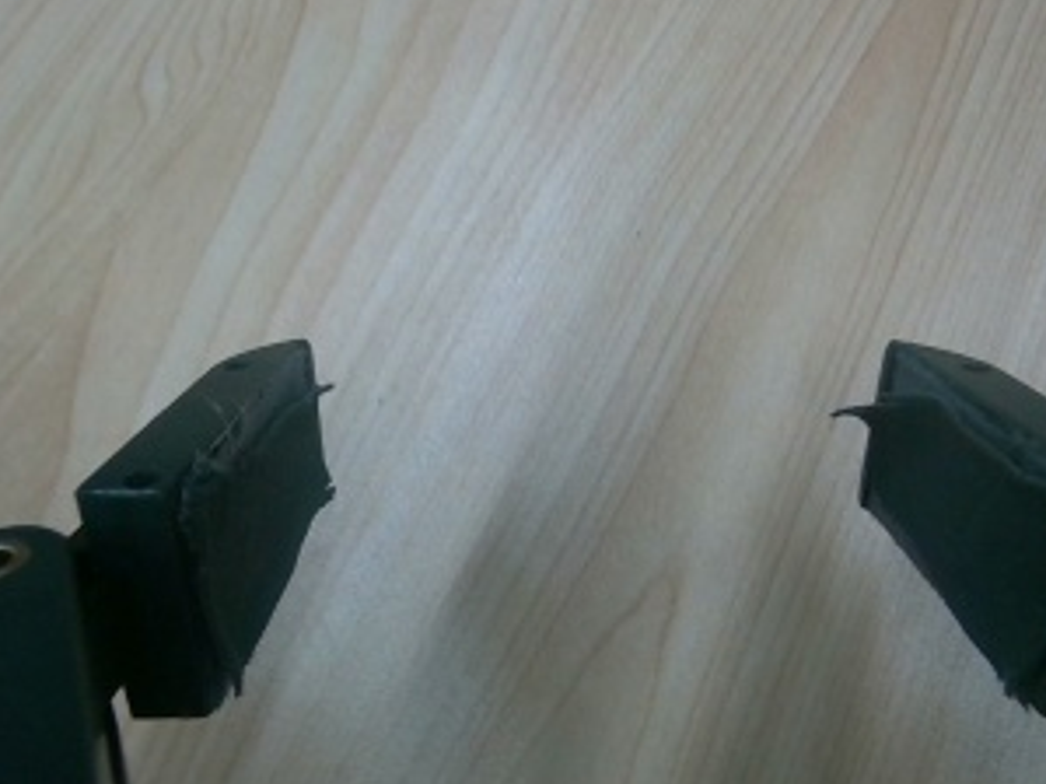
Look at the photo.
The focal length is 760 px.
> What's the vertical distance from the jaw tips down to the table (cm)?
1.8 cm
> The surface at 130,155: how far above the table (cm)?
0.0 cm
